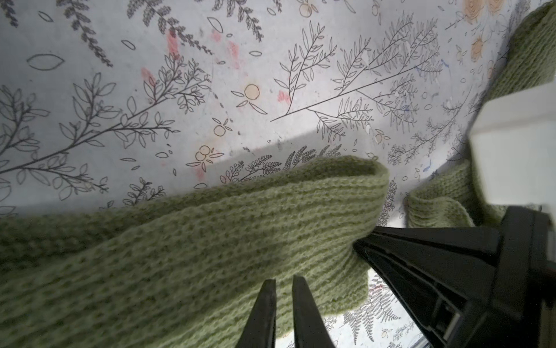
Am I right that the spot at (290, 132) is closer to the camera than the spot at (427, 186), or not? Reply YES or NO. YES
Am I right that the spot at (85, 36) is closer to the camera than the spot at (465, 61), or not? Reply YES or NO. YES
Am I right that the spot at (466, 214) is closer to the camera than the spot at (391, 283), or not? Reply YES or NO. NO
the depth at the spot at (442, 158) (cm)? That's 20.2 cm.
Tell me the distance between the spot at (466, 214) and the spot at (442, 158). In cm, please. It's about 5.5 cm.
